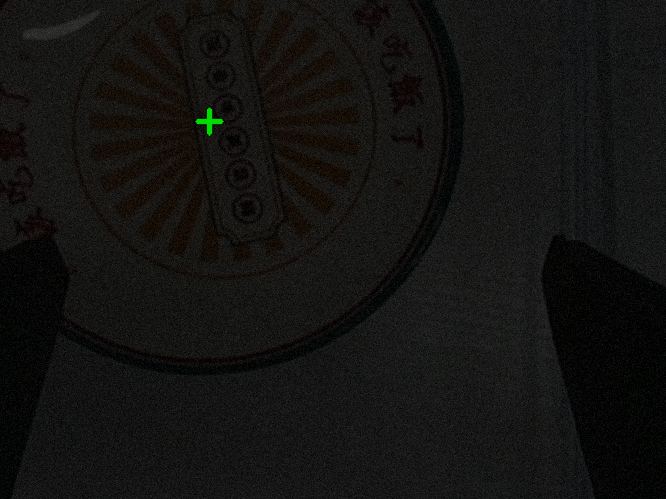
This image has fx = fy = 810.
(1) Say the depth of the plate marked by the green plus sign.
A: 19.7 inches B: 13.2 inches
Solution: B
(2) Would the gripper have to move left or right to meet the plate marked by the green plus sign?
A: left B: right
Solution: A
